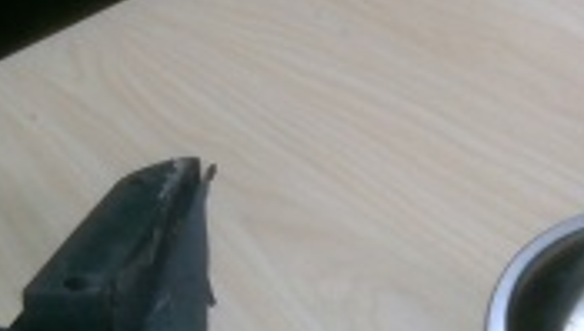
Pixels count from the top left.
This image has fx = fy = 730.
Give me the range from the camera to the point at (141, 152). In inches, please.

17.4in.

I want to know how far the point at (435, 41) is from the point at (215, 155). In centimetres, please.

16.1cm.

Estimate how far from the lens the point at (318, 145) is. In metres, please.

0.413m.

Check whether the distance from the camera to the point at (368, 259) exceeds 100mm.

Yes.

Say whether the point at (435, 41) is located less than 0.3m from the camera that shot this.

No.

